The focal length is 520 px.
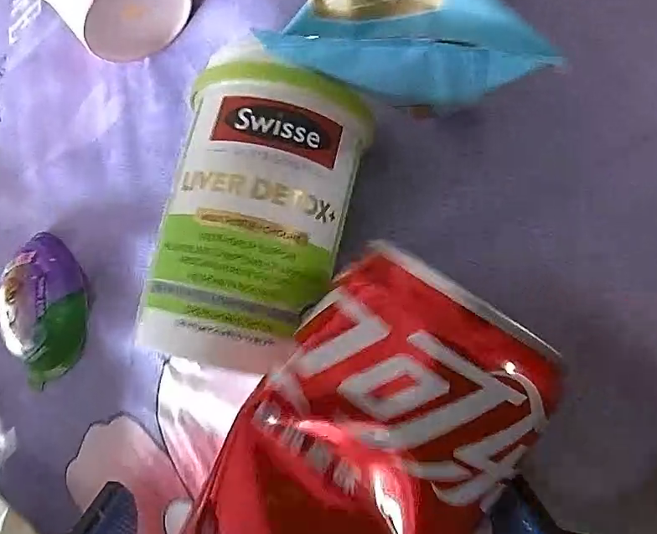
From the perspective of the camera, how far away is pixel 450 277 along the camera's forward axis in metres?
0.142

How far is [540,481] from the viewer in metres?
0.119

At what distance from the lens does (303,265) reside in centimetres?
12.4

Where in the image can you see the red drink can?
(370, 456)

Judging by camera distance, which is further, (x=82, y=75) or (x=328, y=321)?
(x=82, y=75)

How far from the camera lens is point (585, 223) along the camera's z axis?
0.131 m

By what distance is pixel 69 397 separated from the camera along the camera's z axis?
192 millimetres

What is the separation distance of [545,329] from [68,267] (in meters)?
0.185

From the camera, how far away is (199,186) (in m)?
0.123

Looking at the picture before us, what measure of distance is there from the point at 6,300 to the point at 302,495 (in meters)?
0.170

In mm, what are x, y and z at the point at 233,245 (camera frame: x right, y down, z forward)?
(-22, -5, 119)

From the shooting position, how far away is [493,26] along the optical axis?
97 mm

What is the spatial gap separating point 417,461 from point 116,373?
13.9cm

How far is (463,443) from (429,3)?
90mm

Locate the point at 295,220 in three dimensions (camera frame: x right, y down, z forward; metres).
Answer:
(-0.008, -0.011, 0.123)

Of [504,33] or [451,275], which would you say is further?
[451,275]

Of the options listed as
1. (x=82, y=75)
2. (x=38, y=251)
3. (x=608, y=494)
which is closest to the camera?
(x=608, y=494)

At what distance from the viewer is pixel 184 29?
220mm
